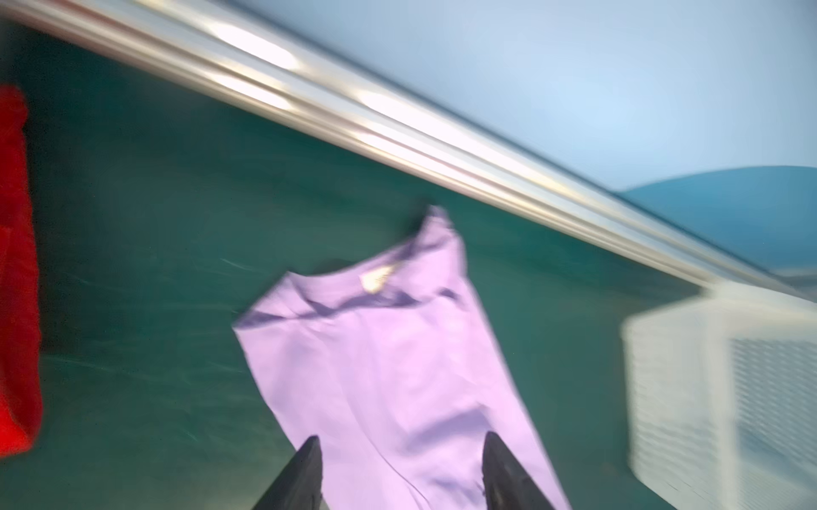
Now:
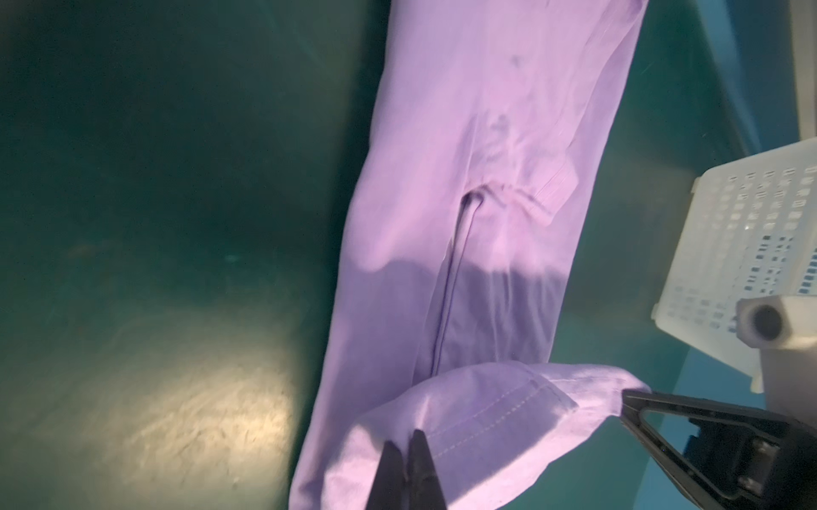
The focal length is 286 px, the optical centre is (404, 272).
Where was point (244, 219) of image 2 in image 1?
out of view
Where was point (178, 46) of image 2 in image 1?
[147, 481]
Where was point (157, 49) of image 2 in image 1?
[135, 489]
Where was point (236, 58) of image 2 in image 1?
[181, 469]
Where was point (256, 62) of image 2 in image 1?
[193, 465]
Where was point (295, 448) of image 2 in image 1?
out of view
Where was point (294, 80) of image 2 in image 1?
[218, 462]
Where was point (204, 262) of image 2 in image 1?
out of view
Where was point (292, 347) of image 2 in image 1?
out of view
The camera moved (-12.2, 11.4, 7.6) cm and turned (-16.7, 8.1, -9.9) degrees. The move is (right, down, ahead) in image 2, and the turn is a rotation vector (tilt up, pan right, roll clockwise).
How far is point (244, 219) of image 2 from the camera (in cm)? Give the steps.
In image 1: out of view, so can't triangulate
Depth ~ 12.2 cm
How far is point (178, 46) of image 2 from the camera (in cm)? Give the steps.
In image 1: (147, 481)
Lens distortion: small, but non-square pixels can throw off triangulation
Depth ~ 10.1 cm
